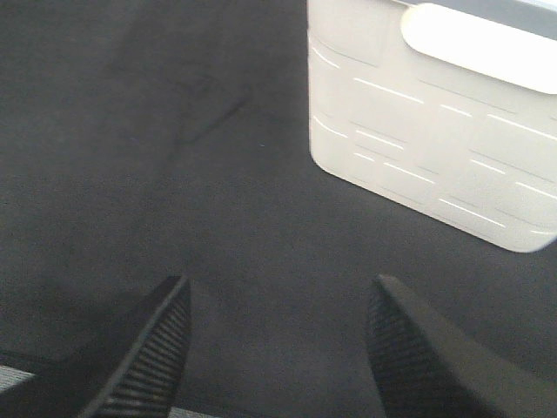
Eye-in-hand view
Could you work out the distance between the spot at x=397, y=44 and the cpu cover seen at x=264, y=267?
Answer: not in frame
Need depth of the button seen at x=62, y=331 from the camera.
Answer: can't see any button
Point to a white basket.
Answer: x=418, y=122
